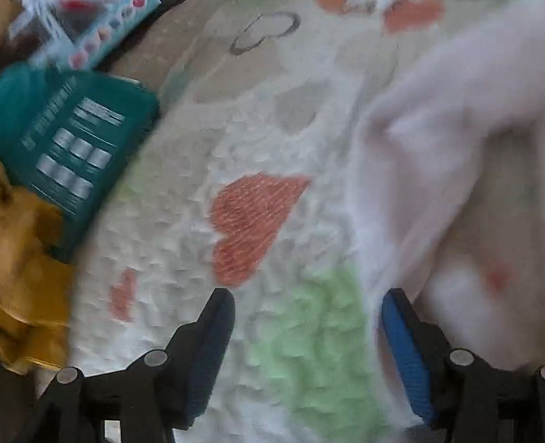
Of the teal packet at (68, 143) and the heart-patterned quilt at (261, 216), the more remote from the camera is the teal packet.
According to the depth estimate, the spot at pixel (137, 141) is 332 millimeters from the camera.
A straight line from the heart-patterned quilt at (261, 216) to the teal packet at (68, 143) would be 261 millimeters long.
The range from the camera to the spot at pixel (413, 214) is 180 millimeters.
